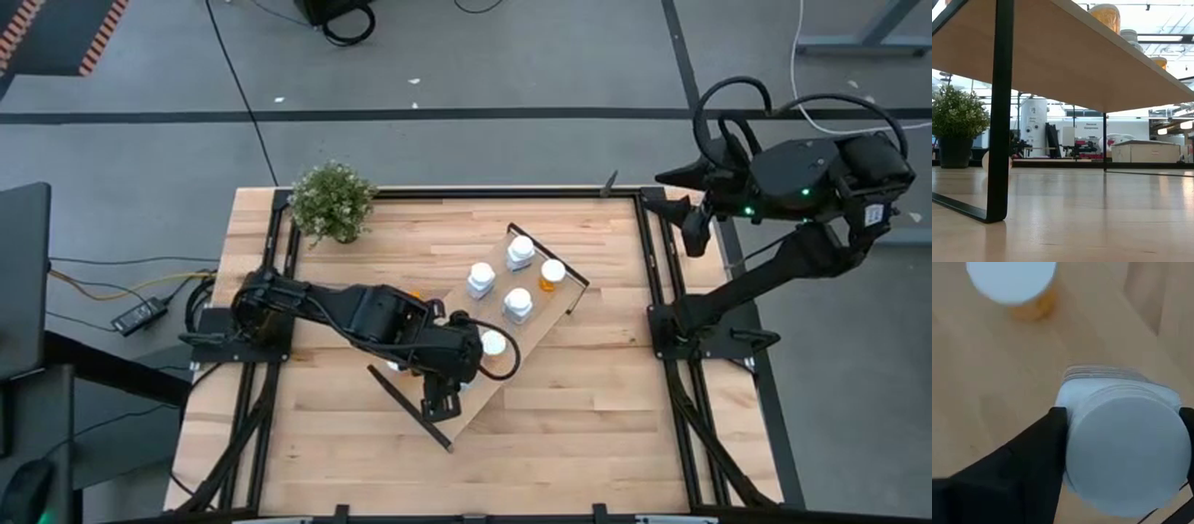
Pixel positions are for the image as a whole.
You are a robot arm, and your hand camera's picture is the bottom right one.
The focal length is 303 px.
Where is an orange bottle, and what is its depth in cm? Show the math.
Position in the image: (1013, 266)
Endpoints: (967, 265), (1056, 265)
Size in the image = 1056 - 967 = 89 px
Actual size ≈ 4.4 cm
Distance from the camera = focal length × actual size / size in the image = 303 × 4.4 / 89 = 15.0 cm
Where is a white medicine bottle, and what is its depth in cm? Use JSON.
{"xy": [1124, 453], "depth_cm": 9.0}
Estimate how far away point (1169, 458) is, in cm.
9.2
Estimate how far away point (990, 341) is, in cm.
21.3
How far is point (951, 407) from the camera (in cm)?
21.0
